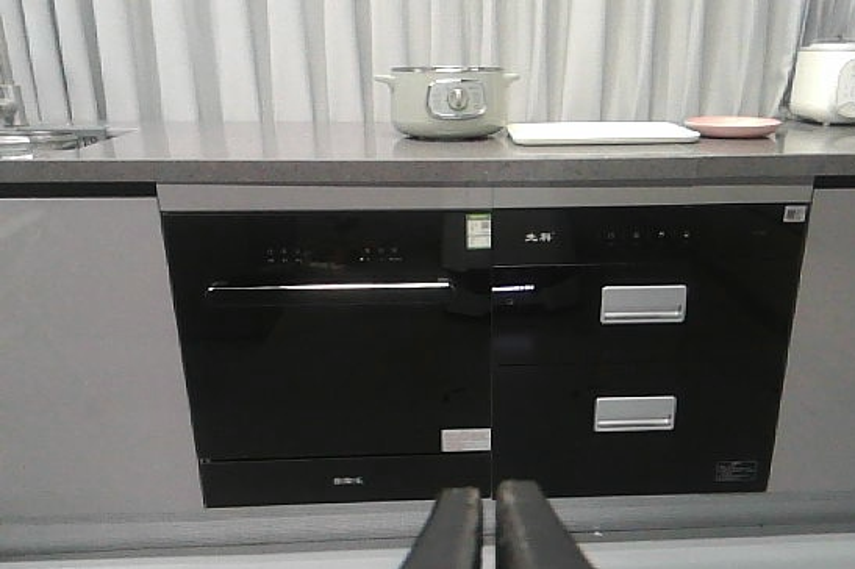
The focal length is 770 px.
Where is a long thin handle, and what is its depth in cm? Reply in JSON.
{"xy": [329, 286], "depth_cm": 142.8}
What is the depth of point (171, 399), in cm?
150.5
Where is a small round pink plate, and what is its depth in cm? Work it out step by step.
Location: (735, 125)
Endpoints: (688, 127), (777, 127)
Size in the image = 777 - 688 = 89 px
Physical size ~ 17.6 cm
Distance = focal length * physical size / size in the image = 770 * 17.6 / 89 = 152.3 cm
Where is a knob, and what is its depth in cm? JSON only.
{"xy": [457, 99], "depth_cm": 152.0}
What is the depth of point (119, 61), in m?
1.874
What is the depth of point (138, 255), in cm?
139.4
